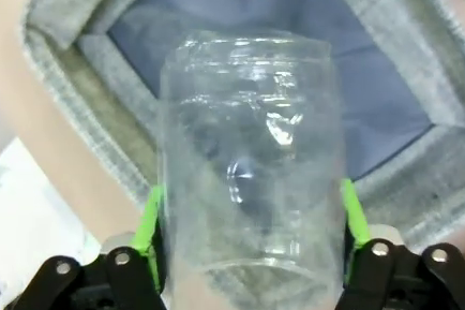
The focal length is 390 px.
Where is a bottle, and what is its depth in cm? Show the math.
Position in the image: (249, 156)
Edges: (161, 183), (340, 186)
Size in pixels = sqrt((340 - 161)^2 + (186 - 183)^2) = 179 px
Actual size ≈ 5.3 cm
Depth = focal length * actual size / size in pixels = 390 * 5.3 / 179 = 11.5 cm
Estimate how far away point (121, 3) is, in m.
0.294
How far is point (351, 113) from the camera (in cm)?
27.3
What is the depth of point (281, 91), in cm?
11.2
